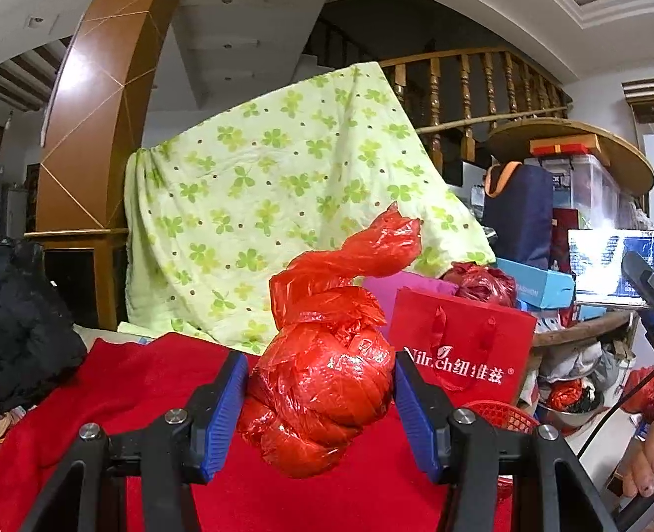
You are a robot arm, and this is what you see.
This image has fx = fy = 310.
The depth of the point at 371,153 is 1.22 metres.
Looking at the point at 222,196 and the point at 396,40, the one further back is the point at 396,40.
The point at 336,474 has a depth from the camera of 0.51 metres.
